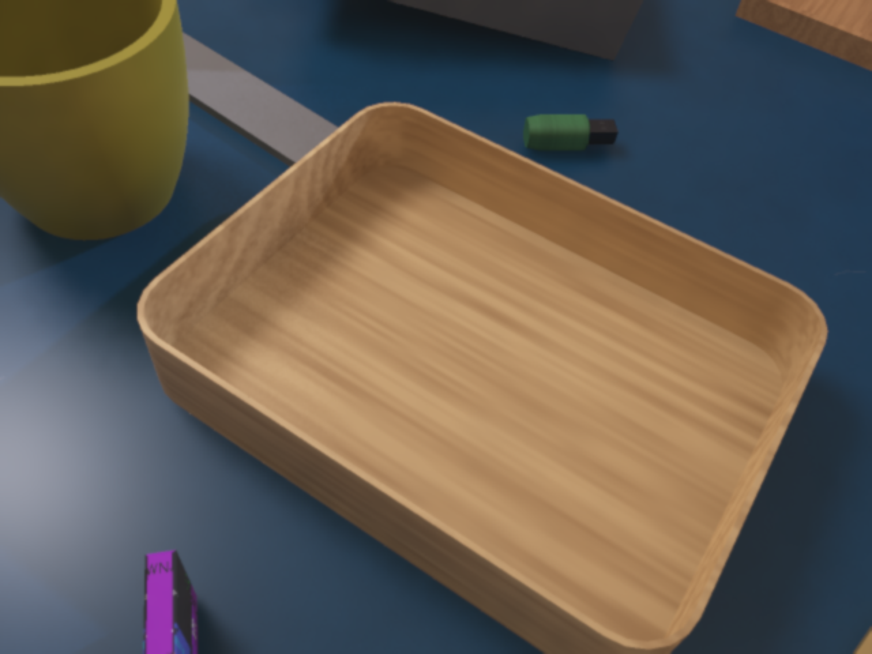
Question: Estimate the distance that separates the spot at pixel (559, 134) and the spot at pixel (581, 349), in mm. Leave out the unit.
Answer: 99

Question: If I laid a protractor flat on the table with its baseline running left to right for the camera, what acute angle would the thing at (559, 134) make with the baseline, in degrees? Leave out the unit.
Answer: 5

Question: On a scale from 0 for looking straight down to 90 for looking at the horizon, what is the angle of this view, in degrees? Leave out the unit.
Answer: 38

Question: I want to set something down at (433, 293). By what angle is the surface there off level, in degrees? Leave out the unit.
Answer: 0

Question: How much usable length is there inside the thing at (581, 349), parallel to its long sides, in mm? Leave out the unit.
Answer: 167

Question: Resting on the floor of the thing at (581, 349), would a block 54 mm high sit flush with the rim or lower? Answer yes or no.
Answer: No

